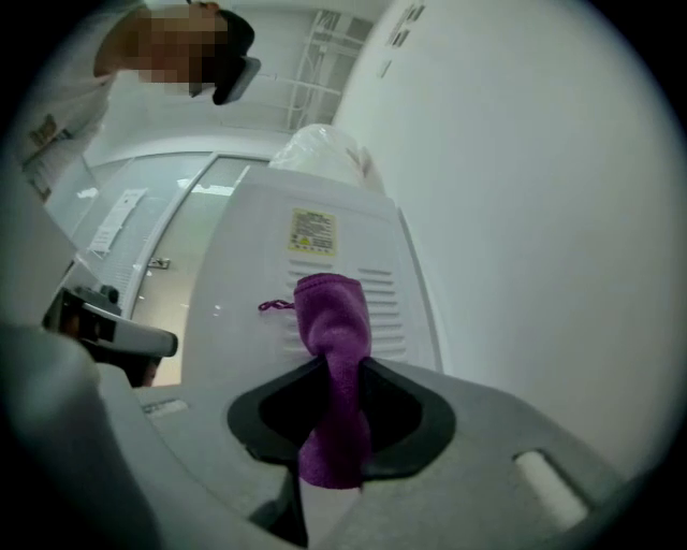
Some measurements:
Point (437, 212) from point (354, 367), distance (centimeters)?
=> About 23.8cm apart.
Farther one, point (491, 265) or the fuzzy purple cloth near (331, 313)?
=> Point (491, 265), by depth.
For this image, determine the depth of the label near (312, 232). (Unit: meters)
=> The depth is 0.192m.
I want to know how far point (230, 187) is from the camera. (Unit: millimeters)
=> Point (230, 187) sits about 1161mm away.
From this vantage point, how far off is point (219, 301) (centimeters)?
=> Somewhere near 12.5cm.
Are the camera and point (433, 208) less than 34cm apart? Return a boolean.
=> True
